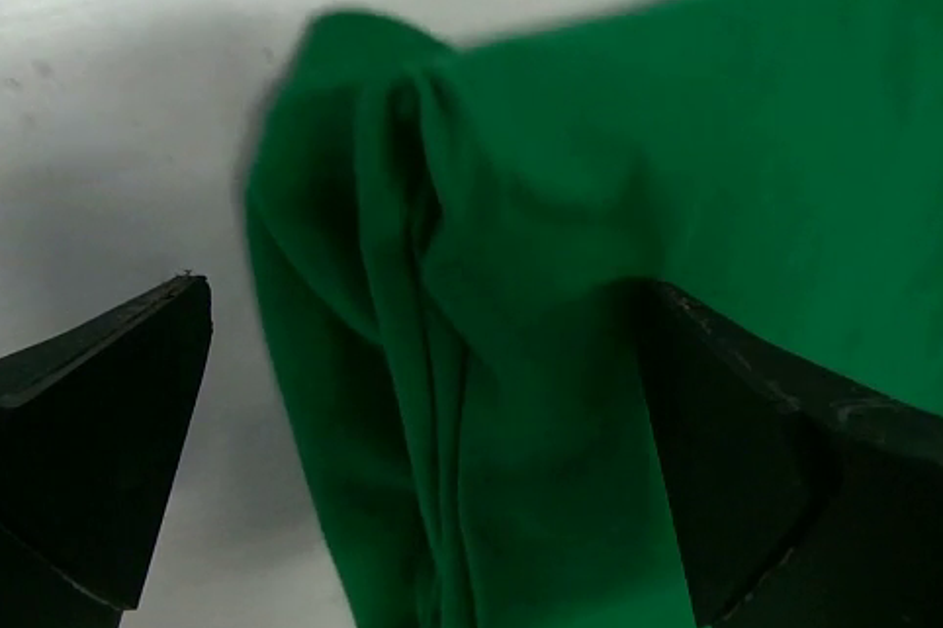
1. Gripper needs to go left or right to reach the green cloth at [807, 143]? Format: JSON
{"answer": "right"}
2. The green cloth at [807, 143] — how far ahead of the fingertips along the approach axis in inches? Format: JSON
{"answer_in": 2.1}
